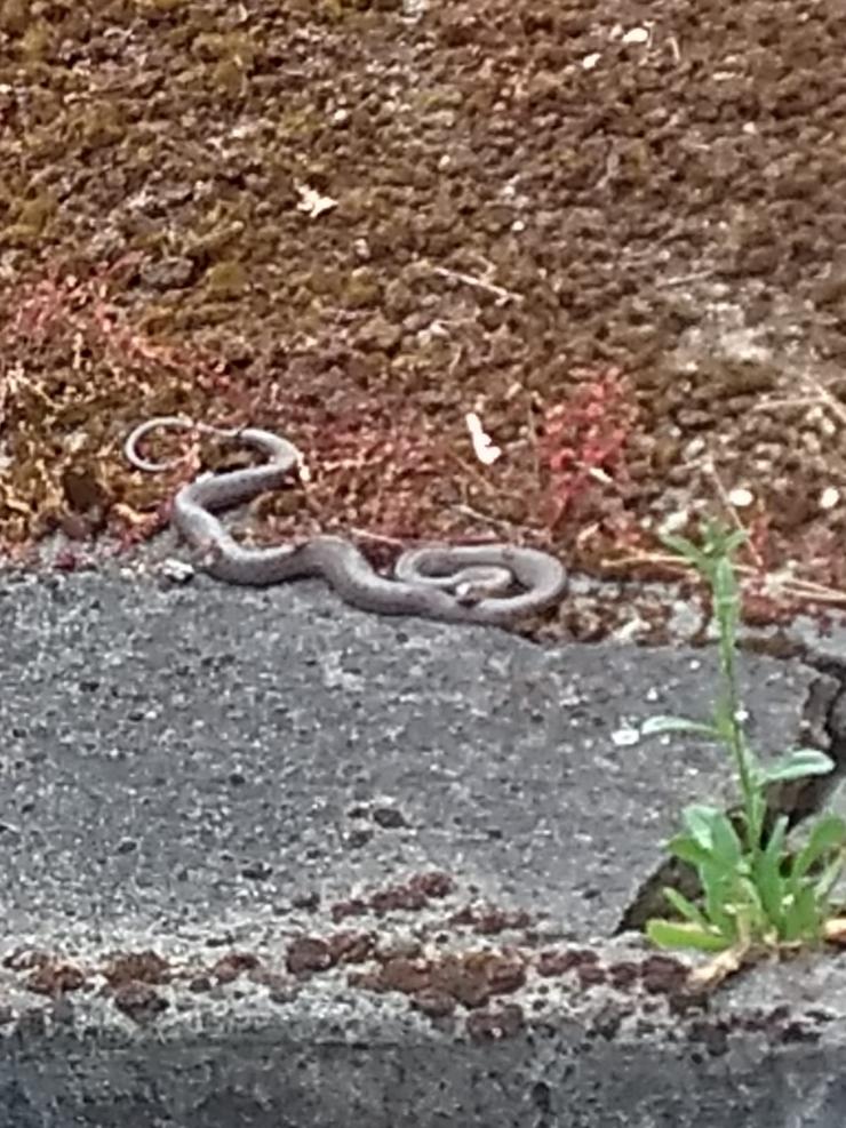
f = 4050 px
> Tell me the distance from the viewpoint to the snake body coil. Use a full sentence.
By my estimate, the snake body coil is 1.62 m from the camera.
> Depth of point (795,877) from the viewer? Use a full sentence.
Relative to the camera, point (795,877) sits at a depth of 1.41 m.
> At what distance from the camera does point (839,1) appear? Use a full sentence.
In this image, the depth of point (839,1) is roughly 1.95 m.
